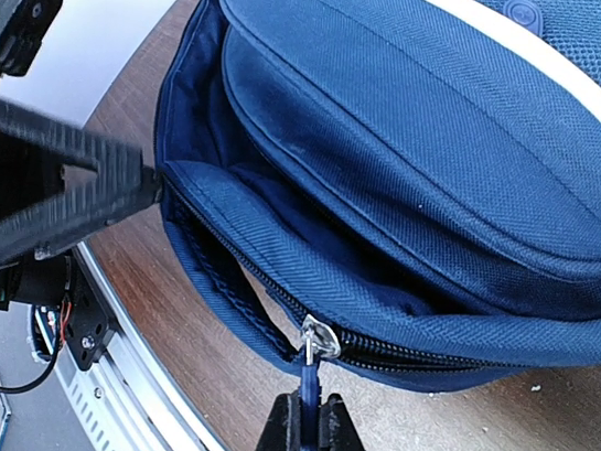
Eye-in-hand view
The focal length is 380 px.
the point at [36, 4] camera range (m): 0.127
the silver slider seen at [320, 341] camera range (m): 0.095
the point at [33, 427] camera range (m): 0.318
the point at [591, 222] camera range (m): 0.074
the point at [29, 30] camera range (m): 0.133
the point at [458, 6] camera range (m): 0.094
